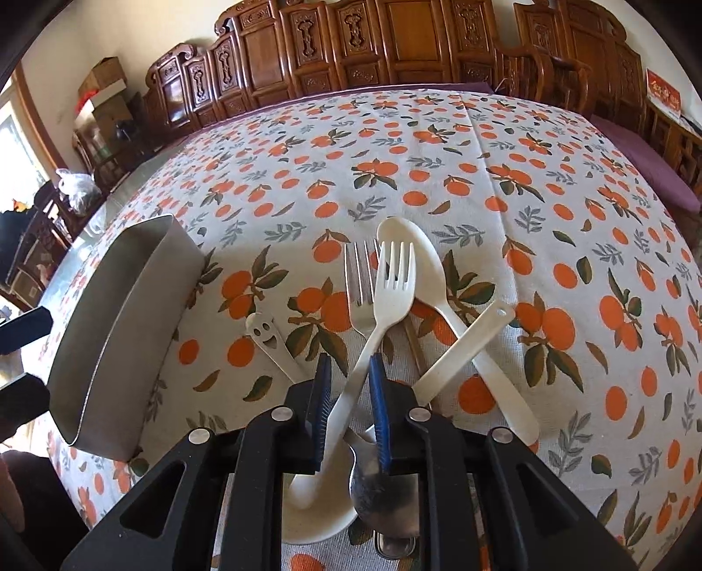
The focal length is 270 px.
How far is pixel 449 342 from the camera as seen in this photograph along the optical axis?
0.14 m

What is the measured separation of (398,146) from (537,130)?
23.2 cm

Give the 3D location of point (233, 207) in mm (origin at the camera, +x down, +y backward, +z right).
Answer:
(-98, -269, -128)

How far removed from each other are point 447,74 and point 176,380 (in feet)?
4.11

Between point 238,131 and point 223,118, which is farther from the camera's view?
point 223,118

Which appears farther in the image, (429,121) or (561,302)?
(429,121)

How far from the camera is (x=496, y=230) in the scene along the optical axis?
0.579 ft

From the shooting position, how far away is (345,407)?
11.9cm

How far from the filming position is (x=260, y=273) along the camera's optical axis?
199 millimetres

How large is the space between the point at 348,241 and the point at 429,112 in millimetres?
302

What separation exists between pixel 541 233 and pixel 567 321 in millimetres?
78

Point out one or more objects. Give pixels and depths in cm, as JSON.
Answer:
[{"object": "cream spoon", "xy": [421, 272], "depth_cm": 15.8}, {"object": "white ladle spoon", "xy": [465, 352], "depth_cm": 11.7}, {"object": "cream plastic fork", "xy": [391, 290], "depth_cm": 15.4}, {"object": "metal fork", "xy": [360, 286], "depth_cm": 17.2}, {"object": "smiley-handled metal utensil", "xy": [268, 338], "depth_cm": 16.4}, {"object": "metal spoon", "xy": [377, 483], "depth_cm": 9.1}]

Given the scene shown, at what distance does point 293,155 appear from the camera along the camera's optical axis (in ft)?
1.02

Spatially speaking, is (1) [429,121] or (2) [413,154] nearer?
(2) [413,154]

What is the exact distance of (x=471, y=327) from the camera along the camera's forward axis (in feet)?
0.41

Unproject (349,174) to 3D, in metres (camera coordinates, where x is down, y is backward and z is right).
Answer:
(-0.124, -0.255, 0.000)

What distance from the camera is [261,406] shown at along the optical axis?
0.14 metres

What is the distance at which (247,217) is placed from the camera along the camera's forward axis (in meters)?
0.25
